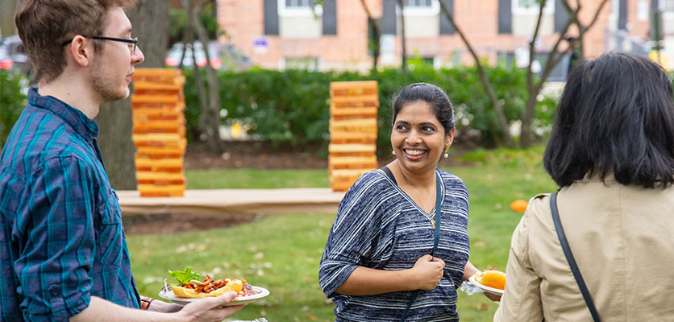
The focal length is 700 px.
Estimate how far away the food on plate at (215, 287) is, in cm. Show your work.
Opposite edges: (162, 289), (253, 289)
Real span ≈ 35.8 cm
Span in pixels = 253 - 162 = 91 px
Distance = focal length · real span / span in pixels = 700 · 35.8 / 91 = 275.4 cm
